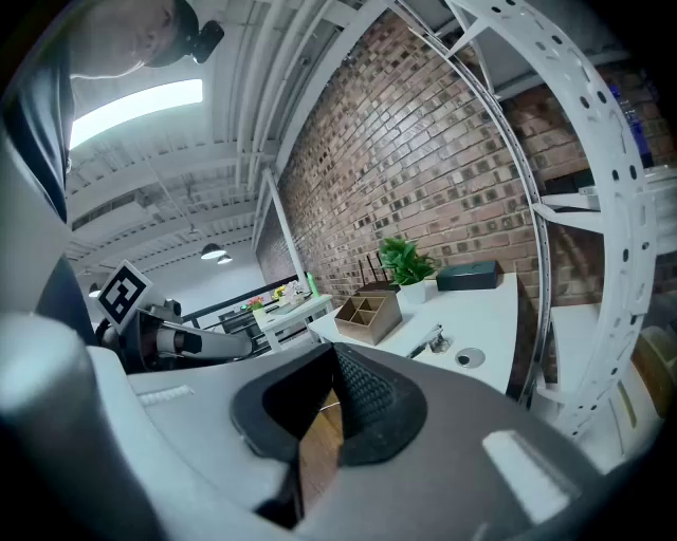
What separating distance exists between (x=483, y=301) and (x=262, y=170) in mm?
2827

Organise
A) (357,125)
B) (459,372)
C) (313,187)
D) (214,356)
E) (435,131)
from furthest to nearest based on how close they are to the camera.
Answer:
(313,187) → (357,125) → (435,131) → (459,372) → (214,356)

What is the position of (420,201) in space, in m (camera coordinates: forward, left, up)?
(0.708, -0.413, 0.331)

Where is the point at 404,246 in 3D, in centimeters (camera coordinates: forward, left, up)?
(56.4, -25.0, 7.8)

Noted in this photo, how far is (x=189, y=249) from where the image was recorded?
11.456ft

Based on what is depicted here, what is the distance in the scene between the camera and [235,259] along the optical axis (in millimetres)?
4201

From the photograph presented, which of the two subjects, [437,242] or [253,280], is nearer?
[437,242]

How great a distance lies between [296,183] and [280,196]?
0.61 meters

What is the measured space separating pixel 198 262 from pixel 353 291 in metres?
4.60

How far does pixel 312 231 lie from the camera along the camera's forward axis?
169.8 cm

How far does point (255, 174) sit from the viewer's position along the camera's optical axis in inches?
76.35

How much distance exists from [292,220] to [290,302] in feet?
3.96

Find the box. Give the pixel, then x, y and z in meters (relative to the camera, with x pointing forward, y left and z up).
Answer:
(369,314), at (0.496, -0.104, -0.151)

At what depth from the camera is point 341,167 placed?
1050mm

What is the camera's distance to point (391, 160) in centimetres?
74.1

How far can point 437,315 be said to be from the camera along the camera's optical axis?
46.8 cm

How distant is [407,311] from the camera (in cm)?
58.0

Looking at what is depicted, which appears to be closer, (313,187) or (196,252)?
(313,187)
